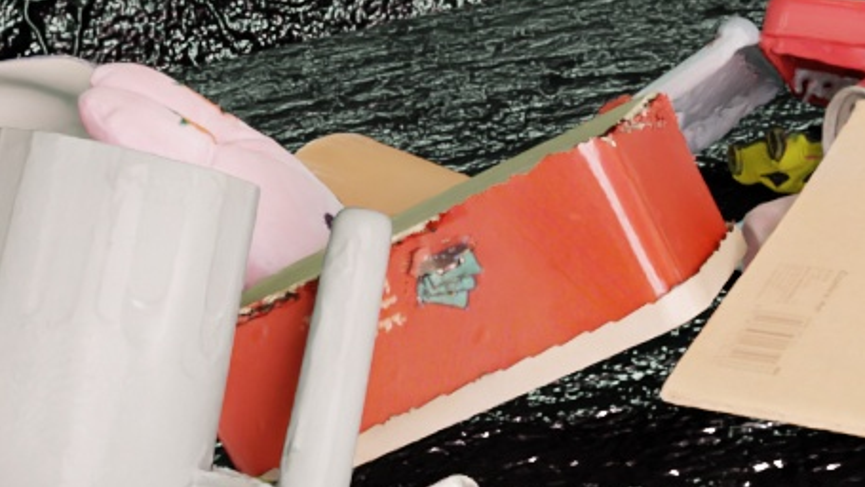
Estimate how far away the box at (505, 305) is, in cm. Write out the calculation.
Opposite edges: (220, 436), (709, 188)
Actual size ≈ 17.3 cm
Size in pixels = √((709 − 220)² + (436 − 188)²) = 548 px
Focal length ≈ 1740 px
Depth = focal length × actual size / size in pixels = 1740 × 17.3 / 548 = 54.9 cm
